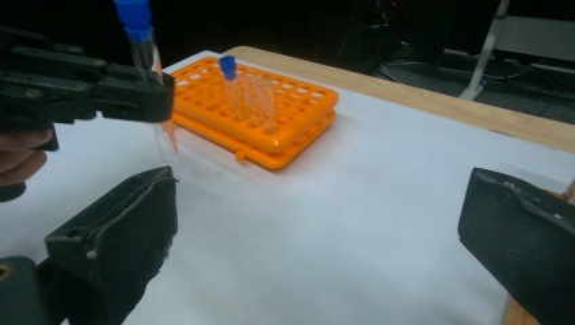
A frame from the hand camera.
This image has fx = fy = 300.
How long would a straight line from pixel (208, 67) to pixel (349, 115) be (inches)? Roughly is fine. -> 9 inches
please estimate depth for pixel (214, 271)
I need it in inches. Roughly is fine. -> 10 inches
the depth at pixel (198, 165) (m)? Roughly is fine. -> 0.34 metres
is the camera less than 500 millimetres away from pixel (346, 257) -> yes
